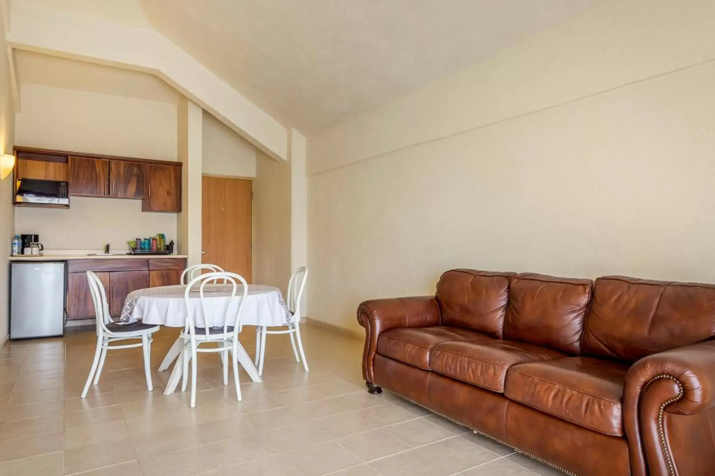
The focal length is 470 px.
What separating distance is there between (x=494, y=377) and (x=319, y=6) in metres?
3.26

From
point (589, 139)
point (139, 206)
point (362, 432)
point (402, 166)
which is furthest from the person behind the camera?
point (139, 206)

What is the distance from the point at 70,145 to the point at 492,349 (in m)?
6.09

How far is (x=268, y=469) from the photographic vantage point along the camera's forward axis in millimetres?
2179

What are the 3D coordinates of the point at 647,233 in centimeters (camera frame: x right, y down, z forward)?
(169, -2, 287)

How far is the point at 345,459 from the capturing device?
233 cm

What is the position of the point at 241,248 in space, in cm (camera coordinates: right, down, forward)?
(-194, 18, 764)

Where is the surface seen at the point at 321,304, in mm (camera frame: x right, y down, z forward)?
(-475, 869, 6044)

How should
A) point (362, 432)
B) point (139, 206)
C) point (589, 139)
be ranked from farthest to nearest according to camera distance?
point (139, 206), point (589, 139), point (362, 432)

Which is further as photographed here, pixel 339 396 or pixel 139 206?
pixel 139 206

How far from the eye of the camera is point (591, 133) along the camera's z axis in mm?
3158

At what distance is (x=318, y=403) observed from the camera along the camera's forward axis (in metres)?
3.15

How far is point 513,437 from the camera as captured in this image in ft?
7.75

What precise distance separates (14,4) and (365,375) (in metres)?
5.06

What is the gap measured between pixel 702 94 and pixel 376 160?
2928 millimetres

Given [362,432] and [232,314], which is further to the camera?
[232,314]

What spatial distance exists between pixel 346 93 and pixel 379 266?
1871 mm

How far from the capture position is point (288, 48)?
4710 millimetres

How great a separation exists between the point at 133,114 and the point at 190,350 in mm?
4764

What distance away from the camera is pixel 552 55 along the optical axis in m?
3.37

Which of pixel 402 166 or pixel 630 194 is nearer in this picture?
pixel 630 194

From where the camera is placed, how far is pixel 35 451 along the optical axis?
89.8 inches

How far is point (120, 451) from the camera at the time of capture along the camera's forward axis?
2.31 meters
